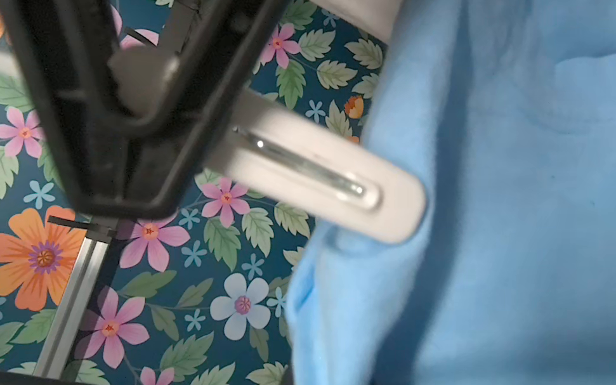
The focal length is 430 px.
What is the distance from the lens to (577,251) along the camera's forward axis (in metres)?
0.10

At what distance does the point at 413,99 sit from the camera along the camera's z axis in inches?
3.50

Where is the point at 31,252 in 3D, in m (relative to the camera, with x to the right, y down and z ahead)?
(-0.333, 0.065, 0.549)

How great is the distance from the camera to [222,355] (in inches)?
25.05

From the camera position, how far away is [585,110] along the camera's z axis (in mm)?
113

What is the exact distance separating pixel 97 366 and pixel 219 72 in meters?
0.61

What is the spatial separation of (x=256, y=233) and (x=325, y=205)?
566mm

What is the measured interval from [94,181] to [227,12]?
0.04 meters

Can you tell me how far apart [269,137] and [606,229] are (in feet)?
0.29

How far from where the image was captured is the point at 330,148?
0.08 m

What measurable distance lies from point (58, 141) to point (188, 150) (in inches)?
0.78

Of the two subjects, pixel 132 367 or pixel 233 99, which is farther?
pixel 132 367

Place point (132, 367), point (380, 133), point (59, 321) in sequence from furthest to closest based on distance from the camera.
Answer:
point (132, 367) → point (59, 321) → point (380, 133)

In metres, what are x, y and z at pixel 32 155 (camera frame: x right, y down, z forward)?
(-0.334, -0.045, 0.541)

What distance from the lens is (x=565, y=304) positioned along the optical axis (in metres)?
0.10

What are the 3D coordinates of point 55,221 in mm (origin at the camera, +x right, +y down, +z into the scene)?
(-310, 30, 553)

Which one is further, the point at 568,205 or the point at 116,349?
the point at 116,349

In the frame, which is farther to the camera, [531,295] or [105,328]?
[105,328]

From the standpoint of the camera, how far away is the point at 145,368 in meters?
0.60

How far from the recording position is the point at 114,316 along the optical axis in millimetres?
587

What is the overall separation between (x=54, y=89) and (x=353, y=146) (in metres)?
0.05

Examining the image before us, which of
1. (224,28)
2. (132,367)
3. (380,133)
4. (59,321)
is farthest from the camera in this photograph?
(132,367)

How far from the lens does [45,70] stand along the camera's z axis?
65mm
